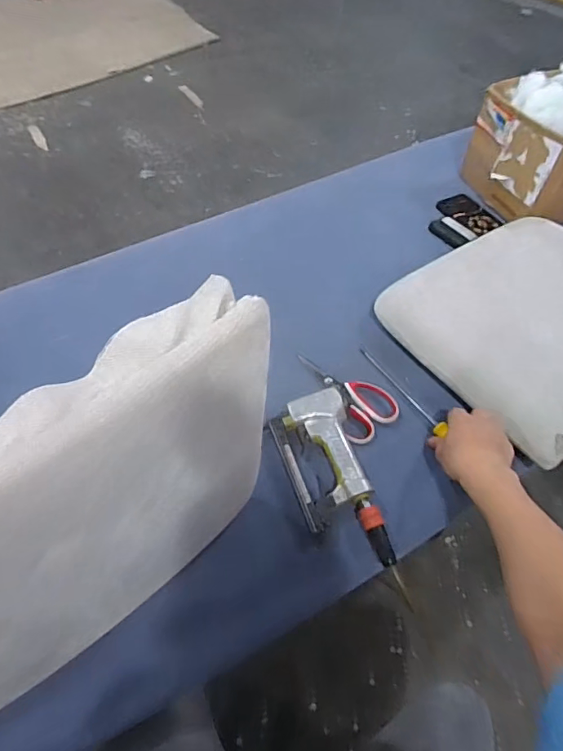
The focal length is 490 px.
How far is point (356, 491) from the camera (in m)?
0.646
